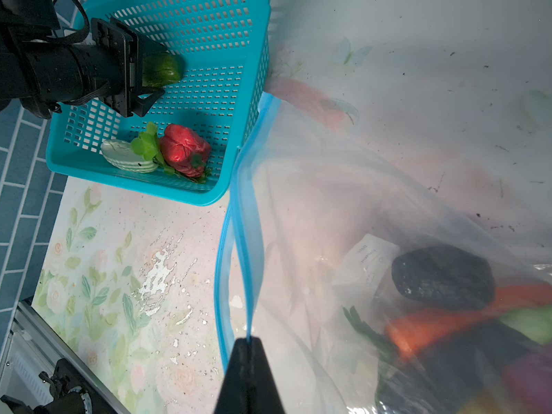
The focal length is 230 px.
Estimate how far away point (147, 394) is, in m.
0.383
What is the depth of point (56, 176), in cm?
55.8
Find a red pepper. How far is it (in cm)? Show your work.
Position in the image: (185, 148)
Opposite edges: (163, 136), (205, 163)
Size in pixels = sqrt((205 - 163)^2 + (163 - 136)^2) = 50 px
Actual size: about 6.8 cm
Distance = focal length * actual size / size in pixels = 230 * 6.8 / 50 = 31.3 cm
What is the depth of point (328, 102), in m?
0.307
